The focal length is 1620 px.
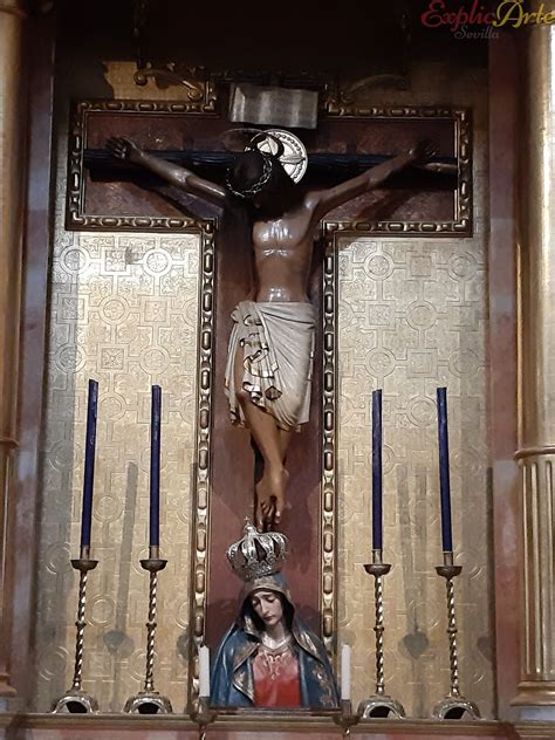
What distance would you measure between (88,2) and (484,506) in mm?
2203

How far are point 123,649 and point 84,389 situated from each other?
860 millimetres

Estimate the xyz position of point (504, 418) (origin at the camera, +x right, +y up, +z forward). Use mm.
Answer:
(727, -156, 5191)

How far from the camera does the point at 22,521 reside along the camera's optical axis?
199 inches

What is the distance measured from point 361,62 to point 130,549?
1.87 metres

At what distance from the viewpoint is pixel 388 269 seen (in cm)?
548

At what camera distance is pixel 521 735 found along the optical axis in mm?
4539

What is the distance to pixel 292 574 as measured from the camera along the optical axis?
5207 millimetres

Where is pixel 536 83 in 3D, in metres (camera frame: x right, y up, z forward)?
(0.81, 0.89, 5.04)

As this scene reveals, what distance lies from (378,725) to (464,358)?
135 cm

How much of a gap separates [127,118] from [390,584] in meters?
1.82

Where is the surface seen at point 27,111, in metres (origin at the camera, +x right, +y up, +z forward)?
(-0.80, 0.83, 5.21)

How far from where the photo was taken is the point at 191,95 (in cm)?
559

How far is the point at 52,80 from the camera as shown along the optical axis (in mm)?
5422

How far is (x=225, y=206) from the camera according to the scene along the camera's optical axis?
537 centimetres

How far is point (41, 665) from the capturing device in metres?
5.11

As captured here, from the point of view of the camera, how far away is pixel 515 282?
5.14m

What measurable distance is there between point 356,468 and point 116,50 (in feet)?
5.52
